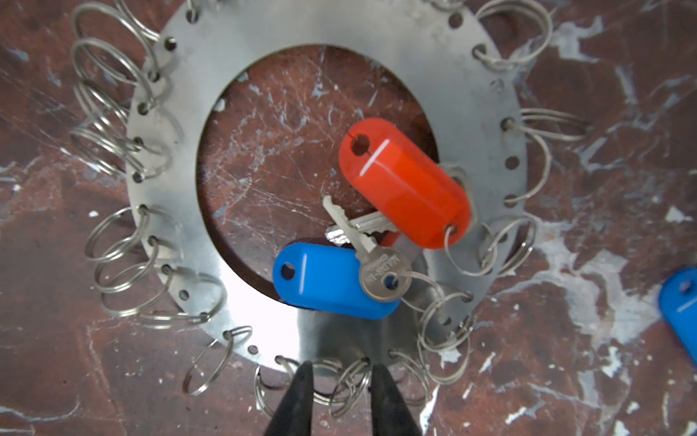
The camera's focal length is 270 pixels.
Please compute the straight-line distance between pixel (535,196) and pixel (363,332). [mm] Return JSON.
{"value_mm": 80}
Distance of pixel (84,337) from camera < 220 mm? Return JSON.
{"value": true}
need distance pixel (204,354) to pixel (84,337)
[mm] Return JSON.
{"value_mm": 52}
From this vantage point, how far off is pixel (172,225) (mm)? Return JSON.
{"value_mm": 100}
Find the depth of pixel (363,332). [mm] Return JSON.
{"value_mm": 103}
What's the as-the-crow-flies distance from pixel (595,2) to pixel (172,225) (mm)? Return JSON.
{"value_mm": 163}
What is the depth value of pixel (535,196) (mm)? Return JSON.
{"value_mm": 102}
